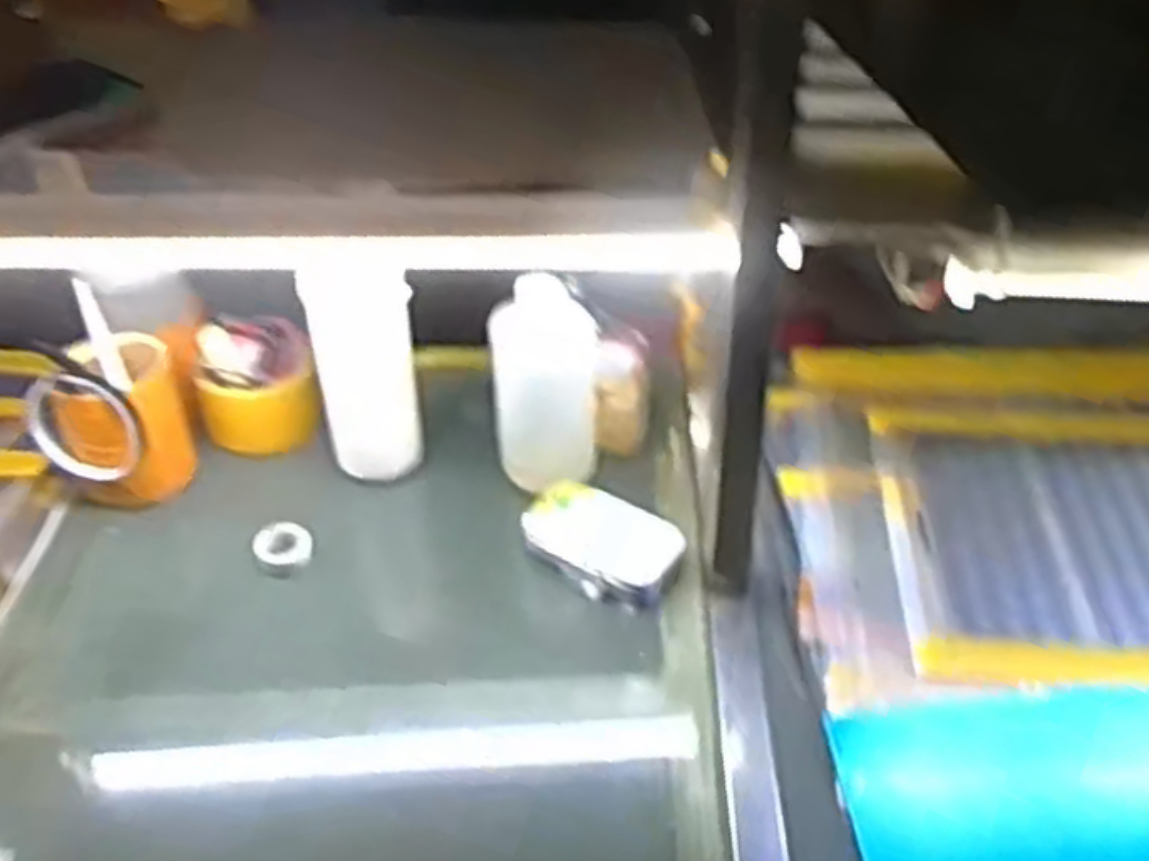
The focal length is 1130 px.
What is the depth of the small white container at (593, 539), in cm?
80.8
